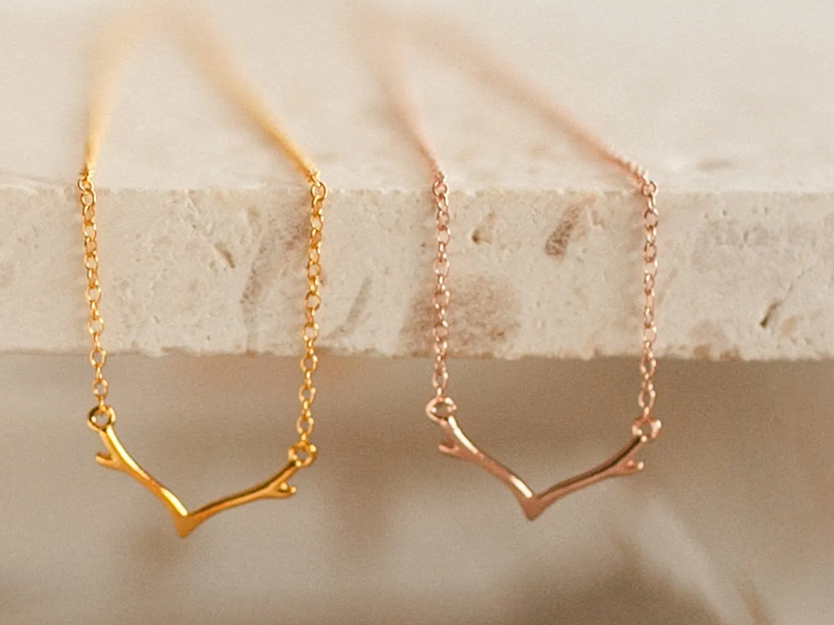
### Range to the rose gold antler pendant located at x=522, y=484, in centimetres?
Its depth is about 31.8 cm.

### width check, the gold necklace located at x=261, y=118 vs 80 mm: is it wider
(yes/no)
No

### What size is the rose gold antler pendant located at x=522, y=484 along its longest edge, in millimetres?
About 23 mm, I think.

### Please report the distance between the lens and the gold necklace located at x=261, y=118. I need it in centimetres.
Estimated at 34.7 cm.

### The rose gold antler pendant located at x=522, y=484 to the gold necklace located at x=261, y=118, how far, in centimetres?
It's about 6.0 cm.

